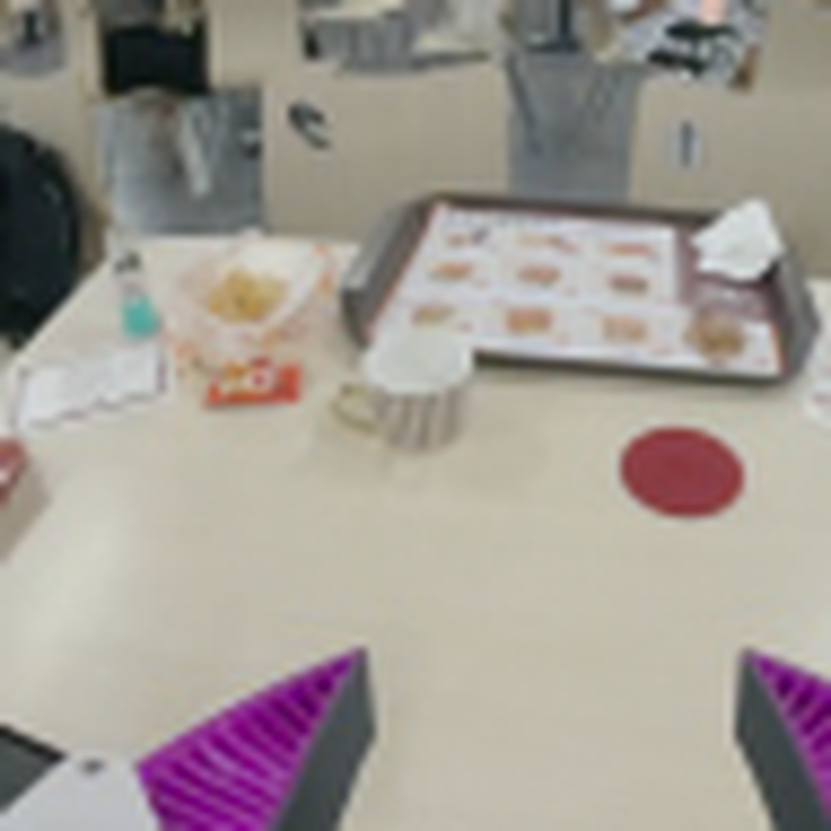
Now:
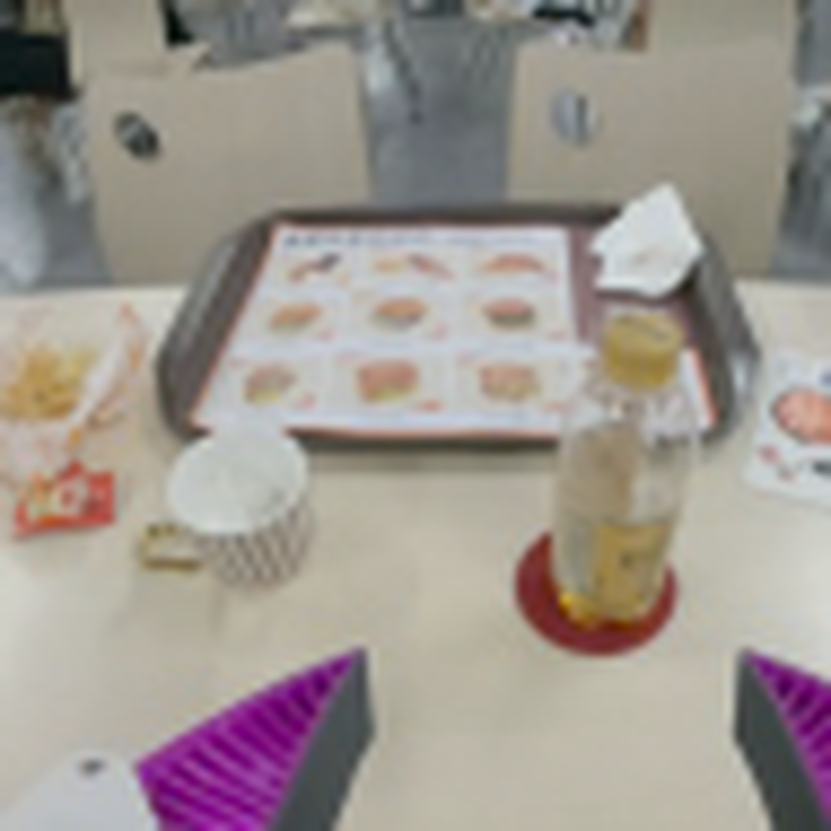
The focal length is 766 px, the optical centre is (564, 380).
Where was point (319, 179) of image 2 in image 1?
[468, 175]
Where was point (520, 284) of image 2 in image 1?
[635, 263]
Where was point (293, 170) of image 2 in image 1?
[444, 166]
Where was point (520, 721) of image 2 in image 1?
[616, 554]
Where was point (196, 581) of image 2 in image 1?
[370, 441]
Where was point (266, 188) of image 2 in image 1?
[424, 177]
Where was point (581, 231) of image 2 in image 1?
[686, 230]
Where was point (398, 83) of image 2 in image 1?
[518, 113]
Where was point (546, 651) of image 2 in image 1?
[640, 510]
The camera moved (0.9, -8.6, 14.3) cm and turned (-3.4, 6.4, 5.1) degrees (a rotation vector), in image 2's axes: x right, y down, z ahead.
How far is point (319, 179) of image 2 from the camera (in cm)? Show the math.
Match in image 1: (468, 175)
Lens distortion: too large to triangulate
Depth ≈ 81.5 cm
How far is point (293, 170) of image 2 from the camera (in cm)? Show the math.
Match in image 1: (444, 166)
Lens distortion: too large to triangulate
Depth ≈ 80.5 cm
